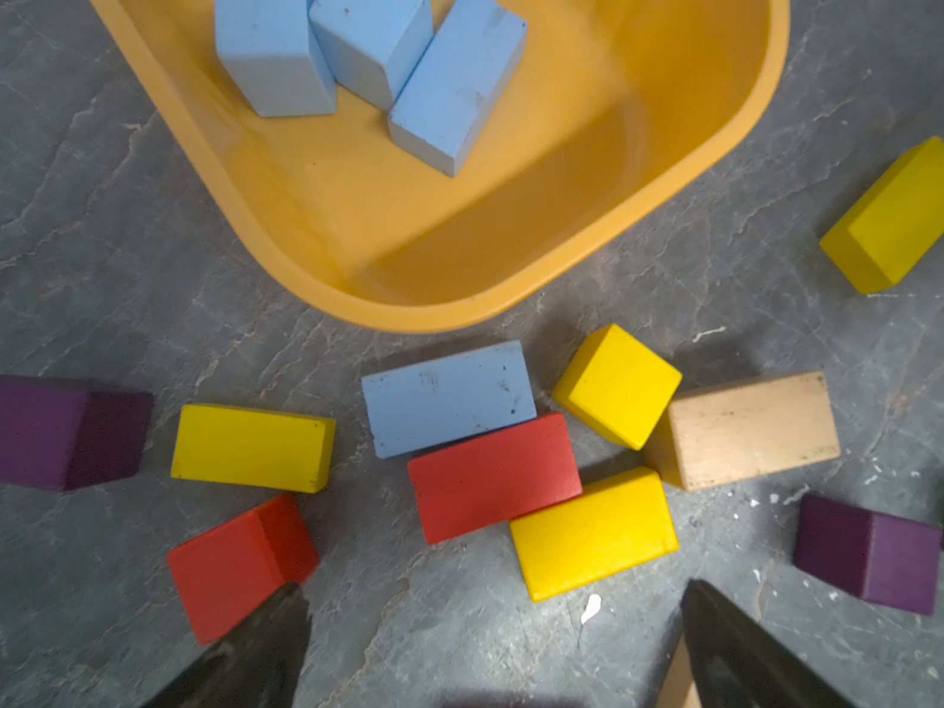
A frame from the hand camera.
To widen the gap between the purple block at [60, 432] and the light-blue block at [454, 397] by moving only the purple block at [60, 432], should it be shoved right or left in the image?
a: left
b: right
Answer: a
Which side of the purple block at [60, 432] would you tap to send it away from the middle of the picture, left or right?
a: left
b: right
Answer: b
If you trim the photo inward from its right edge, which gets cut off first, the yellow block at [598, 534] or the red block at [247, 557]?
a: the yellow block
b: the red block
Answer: a
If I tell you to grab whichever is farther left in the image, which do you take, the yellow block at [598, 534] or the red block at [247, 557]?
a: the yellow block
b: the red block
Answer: b
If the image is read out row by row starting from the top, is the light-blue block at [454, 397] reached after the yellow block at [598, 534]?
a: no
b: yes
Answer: a
